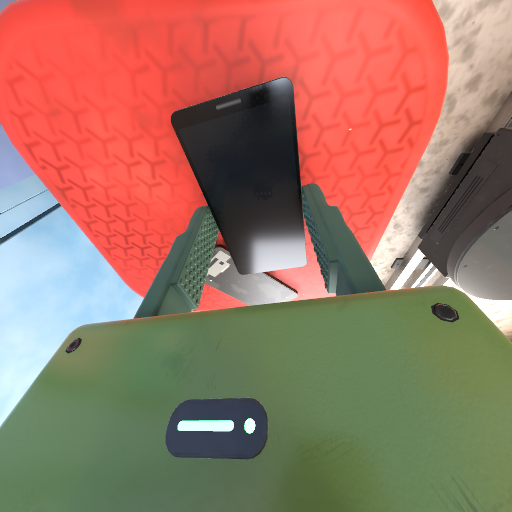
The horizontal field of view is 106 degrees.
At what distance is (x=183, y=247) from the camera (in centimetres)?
10.1

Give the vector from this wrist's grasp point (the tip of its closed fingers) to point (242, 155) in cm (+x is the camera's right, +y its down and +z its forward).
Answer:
(-0.8, -2.0, -3.1)

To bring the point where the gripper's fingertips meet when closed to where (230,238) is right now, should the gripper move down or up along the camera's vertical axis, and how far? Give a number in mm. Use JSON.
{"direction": "down", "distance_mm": 24}

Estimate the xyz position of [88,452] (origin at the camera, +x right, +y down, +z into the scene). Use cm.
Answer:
(-3.2, 3.7, 3.6)

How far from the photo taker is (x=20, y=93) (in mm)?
121

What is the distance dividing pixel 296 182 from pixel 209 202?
0.195ft

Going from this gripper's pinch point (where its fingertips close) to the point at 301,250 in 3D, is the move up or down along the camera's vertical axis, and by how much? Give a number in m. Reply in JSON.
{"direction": "down", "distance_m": 0.033}

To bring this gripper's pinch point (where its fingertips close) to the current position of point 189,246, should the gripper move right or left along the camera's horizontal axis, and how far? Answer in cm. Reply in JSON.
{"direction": "left", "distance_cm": 3.6}

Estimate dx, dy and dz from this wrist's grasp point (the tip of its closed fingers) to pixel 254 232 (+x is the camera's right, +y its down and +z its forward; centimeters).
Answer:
(-0.2, 2.0, 0.6)

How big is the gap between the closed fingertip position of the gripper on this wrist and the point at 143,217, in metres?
0.116

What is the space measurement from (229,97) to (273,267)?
0.123m

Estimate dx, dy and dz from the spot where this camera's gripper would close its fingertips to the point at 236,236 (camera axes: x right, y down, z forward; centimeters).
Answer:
(-1.6, 2.3, 0.9)

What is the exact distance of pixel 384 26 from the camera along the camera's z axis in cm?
10.0

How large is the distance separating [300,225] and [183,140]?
9.2 centimetres

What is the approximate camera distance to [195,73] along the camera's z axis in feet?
0.372

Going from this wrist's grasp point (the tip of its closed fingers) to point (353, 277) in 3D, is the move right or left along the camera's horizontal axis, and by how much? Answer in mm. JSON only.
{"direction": "right", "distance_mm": 32}

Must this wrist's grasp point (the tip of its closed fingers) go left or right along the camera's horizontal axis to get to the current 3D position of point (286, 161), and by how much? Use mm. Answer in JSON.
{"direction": "right", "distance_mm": 17}

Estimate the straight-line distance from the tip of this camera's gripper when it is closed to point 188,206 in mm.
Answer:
70

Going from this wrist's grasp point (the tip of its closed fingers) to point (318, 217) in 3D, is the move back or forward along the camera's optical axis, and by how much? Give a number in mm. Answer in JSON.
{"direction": "back", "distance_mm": 47}

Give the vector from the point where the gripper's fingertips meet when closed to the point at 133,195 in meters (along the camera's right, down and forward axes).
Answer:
(-0.108, -0.015, 0.026)
